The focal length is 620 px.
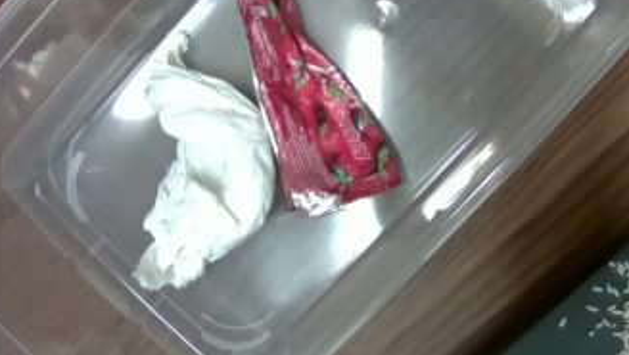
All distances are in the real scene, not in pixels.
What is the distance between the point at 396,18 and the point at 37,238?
0.780 ft

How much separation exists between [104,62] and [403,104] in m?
0.16

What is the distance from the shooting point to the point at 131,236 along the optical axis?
1.210 feet

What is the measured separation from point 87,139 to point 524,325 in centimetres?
26.5

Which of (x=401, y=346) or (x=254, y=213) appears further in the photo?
(x=401, y=346)

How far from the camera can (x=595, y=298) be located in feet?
1.06

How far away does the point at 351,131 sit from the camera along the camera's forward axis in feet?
1.04

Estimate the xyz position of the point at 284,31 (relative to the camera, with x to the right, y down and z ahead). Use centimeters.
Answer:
(-1.3, -7.2, 31.5)

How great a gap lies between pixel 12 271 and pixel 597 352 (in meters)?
0.34

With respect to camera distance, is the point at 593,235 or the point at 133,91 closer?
the point at 593,235

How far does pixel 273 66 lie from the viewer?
316mm

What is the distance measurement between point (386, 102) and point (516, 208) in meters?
0.09

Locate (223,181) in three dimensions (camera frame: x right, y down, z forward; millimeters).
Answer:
(-43, 2, 313)

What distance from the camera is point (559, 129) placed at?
321mm

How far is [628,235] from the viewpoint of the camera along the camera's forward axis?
31.9 centimetres

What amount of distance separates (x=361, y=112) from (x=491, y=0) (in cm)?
9.2

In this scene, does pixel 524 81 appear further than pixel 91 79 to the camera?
No

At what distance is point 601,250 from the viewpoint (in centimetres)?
32.2

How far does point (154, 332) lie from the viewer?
371mm

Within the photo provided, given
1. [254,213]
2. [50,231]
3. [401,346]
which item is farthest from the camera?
[50,231]

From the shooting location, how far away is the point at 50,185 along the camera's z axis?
37.4cm

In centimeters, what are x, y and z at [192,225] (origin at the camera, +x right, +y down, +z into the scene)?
(-5.8, 2.4, 32.1)

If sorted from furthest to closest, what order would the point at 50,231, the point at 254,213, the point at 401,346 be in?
the point at 50,231 → the point at 401,346 → the point at 254,213
